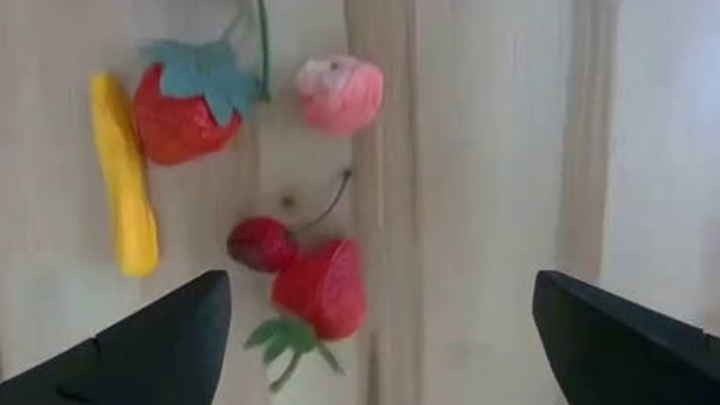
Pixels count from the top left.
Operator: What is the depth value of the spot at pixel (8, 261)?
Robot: 17.1 cm
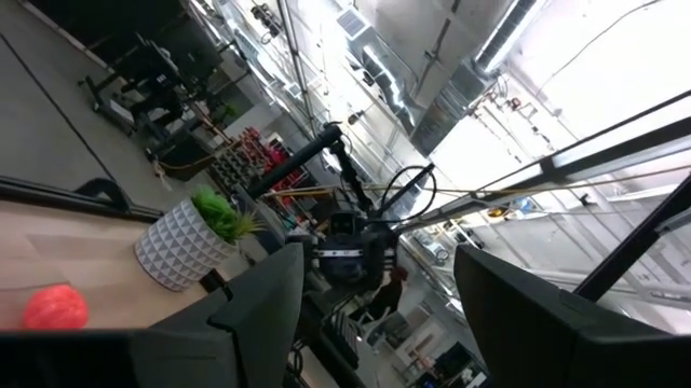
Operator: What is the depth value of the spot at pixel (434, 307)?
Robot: 472.4 cm
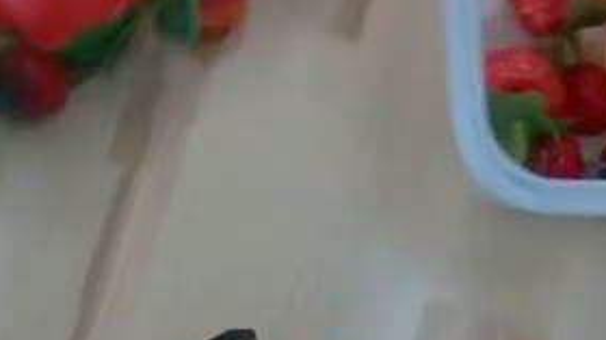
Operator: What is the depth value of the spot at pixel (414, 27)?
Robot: 25.2 cm
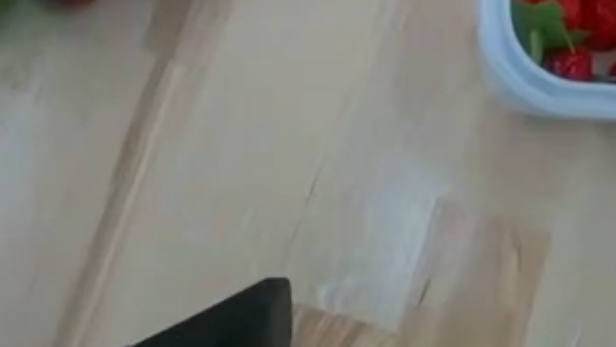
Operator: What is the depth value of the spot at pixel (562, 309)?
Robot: 20.6 cm
